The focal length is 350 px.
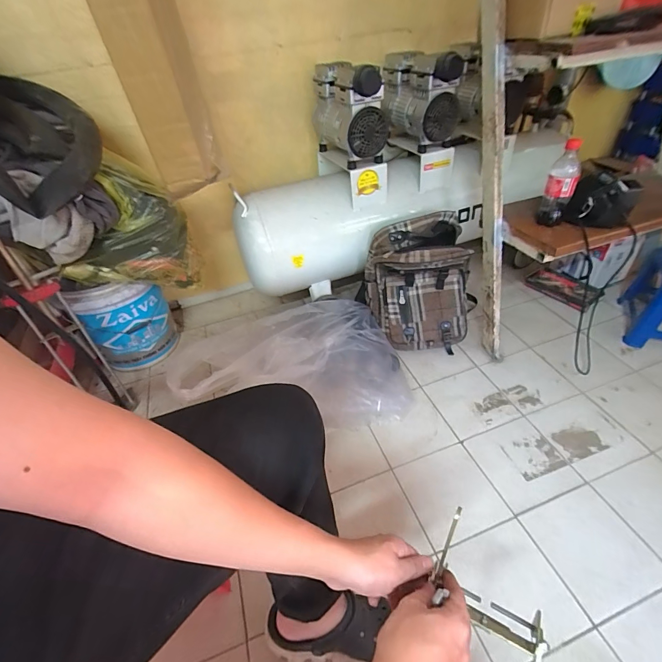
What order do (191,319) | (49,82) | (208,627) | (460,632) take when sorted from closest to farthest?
(460,632) → (208,627) → (49,82) → (191,319)

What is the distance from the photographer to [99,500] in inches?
9.96

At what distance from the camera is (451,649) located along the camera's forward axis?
305 millimetres

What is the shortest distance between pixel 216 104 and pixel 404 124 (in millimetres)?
581

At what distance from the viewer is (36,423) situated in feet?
0.716

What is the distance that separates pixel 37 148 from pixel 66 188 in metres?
0.106

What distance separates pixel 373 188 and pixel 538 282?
2.333 feet

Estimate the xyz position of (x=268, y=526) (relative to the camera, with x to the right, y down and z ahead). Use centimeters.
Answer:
(-5.8, 18.1, 32.8)

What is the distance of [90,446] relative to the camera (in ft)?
0.800

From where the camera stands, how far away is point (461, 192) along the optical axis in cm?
113.9

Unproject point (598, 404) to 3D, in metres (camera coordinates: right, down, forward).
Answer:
(0.690, 0.190, 0.915)

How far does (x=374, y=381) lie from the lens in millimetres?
952

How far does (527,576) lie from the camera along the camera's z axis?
681 millimetres

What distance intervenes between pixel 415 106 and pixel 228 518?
108.9cm

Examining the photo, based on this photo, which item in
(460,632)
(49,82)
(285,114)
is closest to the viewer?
(460,632)

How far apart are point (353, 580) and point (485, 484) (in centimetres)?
58.1

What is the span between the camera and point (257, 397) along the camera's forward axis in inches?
17.08

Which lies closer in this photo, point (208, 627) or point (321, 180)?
point (208, 627)

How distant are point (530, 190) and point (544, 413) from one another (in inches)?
29.86

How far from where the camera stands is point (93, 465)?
0.245 meters

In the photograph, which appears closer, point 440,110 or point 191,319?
point 440,110

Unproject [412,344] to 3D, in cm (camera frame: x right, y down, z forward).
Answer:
(25.9, 4.3, 111.9)

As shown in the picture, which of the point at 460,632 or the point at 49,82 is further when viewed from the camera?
the point at 49,82
